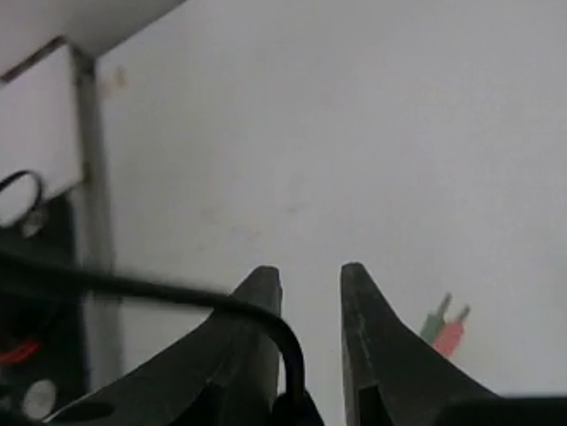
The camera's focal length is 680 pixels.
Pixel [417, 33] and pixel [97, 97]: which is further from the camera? I think pixel [97, 97].
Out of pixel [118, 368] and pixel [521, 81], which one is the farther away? Pixel [118, 368] sits farther back.
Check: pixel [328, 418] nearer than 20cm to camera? no
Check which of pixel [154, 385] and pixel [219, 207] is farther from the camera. The farther one is pixel [219, 207].
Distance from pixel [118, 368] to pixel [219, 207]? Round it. About 14cm apart.
